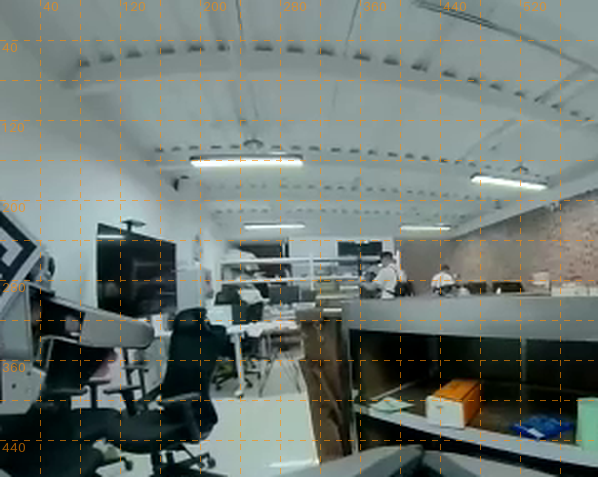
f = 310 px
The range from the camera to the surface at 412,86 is 2.33 m.
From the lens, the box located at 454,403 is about 0.54 m away.
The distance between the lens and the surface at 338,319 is 0.87 m.
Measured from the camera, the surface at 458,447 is 0.56 m away.
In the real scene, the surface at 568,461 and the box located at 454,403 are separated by 0.28 m, point to point.
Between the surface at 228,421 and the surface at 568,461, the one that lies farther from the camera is the surface at 228,421.
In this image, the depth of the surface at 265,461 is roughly 1.77 m.
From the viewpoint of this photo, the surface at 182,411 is 1.54 m away.
